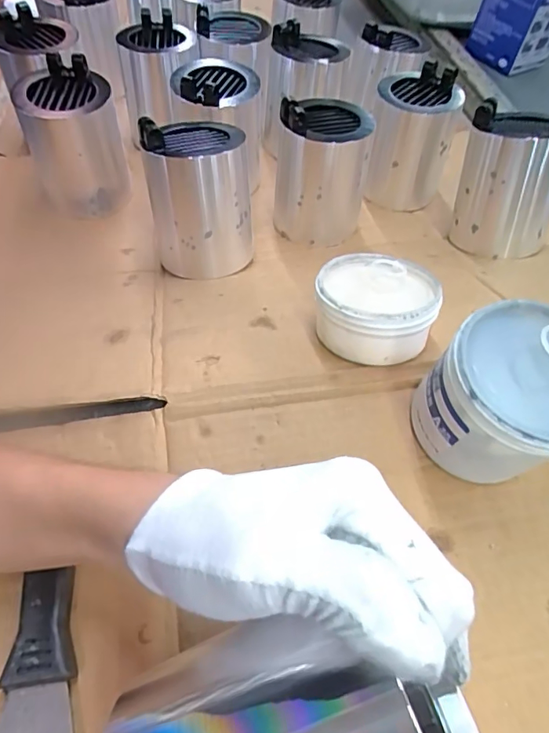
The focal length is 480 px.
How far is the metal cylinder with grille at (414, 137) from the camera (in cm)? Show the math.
Edge pixels: (427, 60), (409, 212)
Actual size ≈ 16.4 cm
Size in pixels = √((427 - 409)² + (212 - 60)²) = 153 px
Distance from the camera = focal length × actual size / size in pixels = 480 × 16.4 / 153 = 51.5 cm
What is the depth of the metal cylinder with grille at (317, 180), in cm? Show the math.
Edge pixels: (328, 99), (318, 245)
Actual size ≈ 14.4 cm
Size in pixels = √((328 - 318)² + (245 - 99)²) = 146 px
Distance from the camera = focal length × actual size / size in pixels = 480 × 14.4 / 146 = 47.3 cm
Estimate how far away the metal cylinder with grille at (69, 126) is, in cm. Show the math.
Edge pixels: (47, 54), (102, 215)
Actual size ≈ 17.0 cm
Size in pixels = √((102 - 47)² + (215 - 54)²) = 170 px
Distance from the camera = focal length × actual size / size in pixels = 480 × 17.0 / 170 = 48.0 cm
